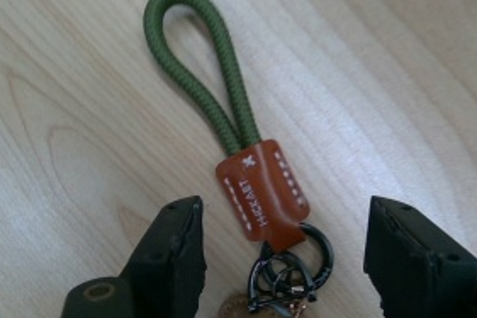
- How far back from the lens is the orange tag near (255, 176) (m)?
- Approx. 0.133 meters
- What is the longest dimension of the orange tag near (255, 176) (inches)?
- Approx. 1.5 inches
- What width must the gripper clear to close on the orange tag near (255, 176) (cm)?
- Approx. 2.4 centimeters
